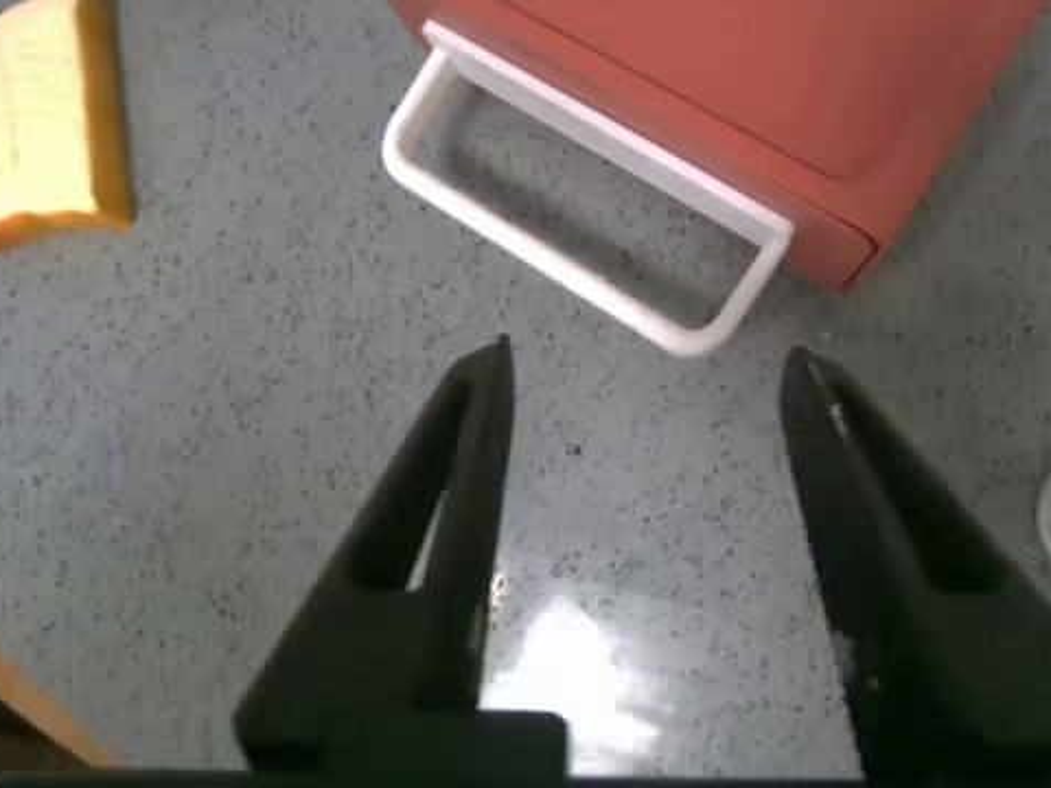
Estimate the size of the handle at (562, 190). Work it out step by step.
Actual size ~ 14.8 cm
Endpoints: (403, 99), (752, 299)
Size in pixels = sqrt((752 - 403)**2 + (299 - 99)**2) = 402 px
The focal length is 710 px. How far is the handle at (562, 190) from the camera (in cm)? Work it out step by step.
Distance = focal length * actual size / size in pixels = 710 * 14.8 / 402 = 26.1 cm
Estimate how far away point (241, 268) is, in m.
0.321
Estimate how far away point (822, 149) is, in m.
0.202
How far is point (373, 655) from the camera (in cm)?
7.7
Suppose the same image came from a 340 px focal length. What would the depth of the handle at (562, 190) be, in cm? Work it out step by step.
Distance = focal length * actual size / size in pixels = 340 * 14.8 / 402 = 12.5 cm
